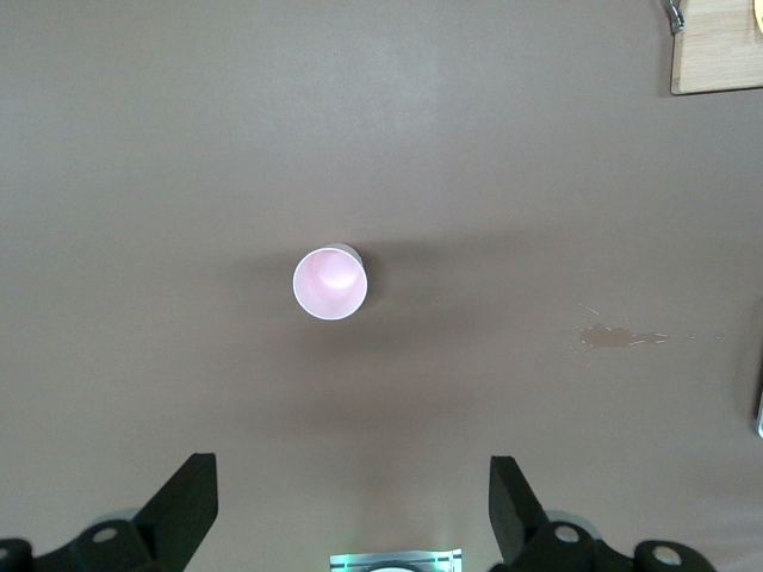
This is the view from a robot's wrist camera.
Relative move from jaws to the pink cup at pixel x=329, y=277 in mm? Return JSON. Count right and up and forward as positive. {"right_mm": -56, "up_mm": 45, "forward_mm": 390}
